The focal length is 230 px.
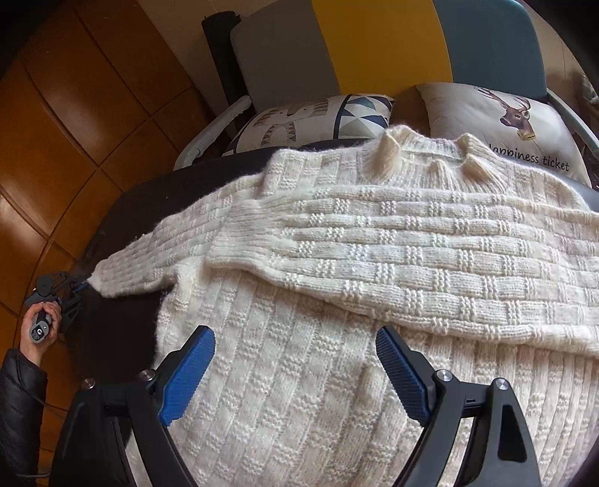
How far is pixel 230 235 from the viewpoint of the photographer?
0.681 ft

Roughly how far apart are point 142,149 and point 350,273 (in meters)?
1.250

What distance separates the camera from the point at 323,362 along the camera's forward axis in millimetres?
128

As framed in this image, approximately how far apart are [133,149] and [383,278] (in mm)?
1257

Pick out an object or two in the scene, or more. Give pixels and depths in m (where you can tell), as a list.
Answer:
- dark table (157,191): 0.481 m
- cream knitted sweater (337,262): 0.152 m
- black roll (220,56)

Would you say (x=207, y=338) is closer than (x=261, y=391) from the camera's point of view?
Yes

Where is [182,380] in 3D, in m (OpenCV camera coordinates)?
(-0.043, 0.045, 0.072)

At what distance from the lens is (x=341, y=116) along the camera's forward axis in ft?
1.585

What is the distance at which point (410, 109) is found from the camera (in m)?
0.519

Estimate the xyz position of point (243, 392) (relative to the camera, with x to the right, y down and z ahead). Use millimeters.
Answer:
(-34, 86, 132)

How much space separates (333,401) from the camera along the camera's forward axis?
113 mm

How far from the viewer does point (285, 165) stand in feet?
0.764

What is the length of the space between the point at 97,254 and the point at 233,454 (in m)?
0.707

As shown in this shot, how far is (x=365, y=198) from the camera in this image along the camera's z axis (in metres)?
0.175

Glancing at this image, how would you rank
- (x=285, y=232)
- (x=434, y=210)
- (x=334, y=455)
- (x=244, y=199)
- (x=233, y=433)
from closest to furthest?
1. (x=334, y=455)
2. (x=233, y=433)
3. (x=434, y=210)
4. (x=285, y=232)
5. (x=244, y=199)

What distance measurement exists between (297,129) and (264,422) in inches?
23.86

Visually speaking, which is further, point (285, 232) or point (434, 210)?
point (285, 232)

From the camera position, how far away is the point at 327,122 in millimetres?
492
